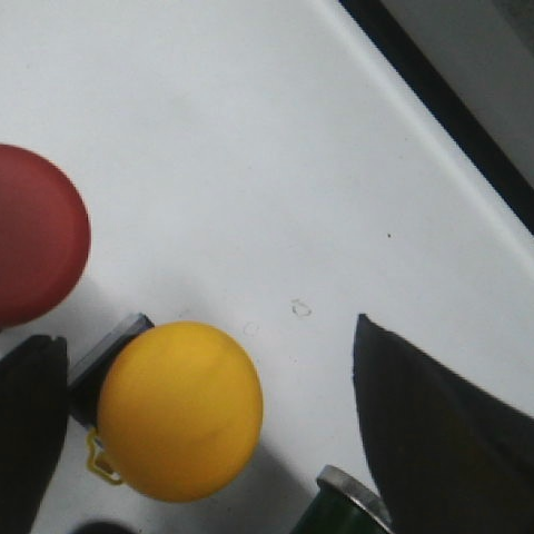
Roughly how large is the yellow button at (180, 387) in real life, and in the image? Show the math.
Actual span: about 3.8 cm
Opposite edges: (180, 322), (180, 501)
Apparent span = 501 - 322 = 179 px
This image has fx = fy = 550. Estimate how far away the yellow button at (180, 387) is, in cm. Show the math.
Distance = focal length * actual span / apparent span = 550 * 3.8 / 179 = 11.7 cm
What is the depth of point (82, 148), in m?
0.198
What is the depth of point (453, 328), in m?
0.246
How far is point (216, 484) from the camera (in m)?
0.122
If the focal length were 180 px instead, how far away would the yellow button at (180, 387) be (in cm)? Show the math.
Distance = focal length * actual span / apparent span = 180 * 3.8 / 179 = 3.8 cm
